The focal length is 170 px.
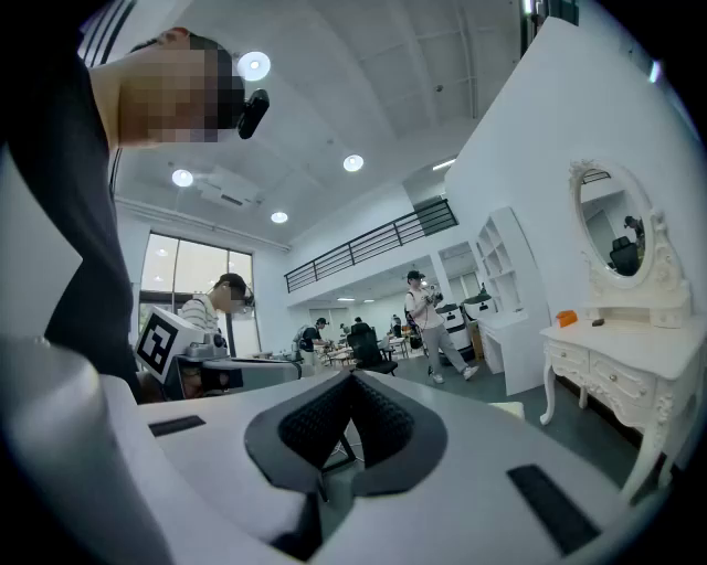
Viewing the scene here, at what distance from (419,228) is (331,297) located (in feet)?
11.660

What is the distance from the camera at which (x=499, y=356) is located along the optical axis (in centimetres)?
168.1

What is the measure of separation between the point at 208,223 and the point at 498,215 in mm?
6278

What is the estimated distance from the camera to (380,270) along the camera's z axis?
443.2cm

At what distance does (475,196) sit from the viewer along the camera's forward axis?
6.757 feet

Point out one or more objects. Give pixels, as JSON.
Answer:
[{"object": "dressing table", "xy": [620, 354]}]

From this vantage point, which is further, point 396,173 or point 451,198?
point 396,173

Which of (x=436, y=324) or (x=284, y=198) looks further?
(x=284, y=198)

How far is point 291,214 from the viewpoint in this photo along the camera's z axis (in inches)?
200.71

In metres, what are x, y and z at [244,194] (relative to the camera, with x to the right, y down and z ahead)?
(-2.868, -2.412, 3.661)

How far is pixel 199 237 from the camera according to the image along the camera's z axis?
3763 mm

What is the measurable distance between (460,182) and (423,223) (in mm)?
1654

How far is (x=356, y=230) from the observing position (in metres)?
4.983

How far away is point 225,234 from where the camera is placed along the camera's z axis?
448.7 centimetres

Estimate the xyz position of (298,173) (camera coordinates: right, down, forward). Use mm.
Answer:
(-1432, -2976, 3846)

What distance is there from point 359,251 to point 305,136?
329.0cm

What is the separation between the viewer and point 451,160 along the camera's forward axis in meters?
3.641

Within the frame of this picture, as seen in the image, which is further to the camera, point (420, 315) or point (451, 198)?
point (451, 198)
